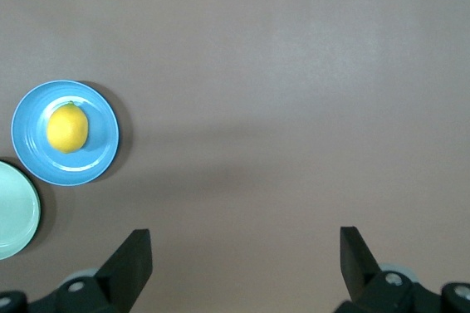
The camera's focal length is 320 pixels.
- At which pixel can you see a lemon, and how far away, in cm?
- x=66, y=128, 55cm
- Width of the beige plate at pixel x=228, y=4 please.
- I don't see a beige plate.
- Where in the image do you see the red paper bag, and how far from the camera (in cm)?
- There isn't a red paper bag in this view.
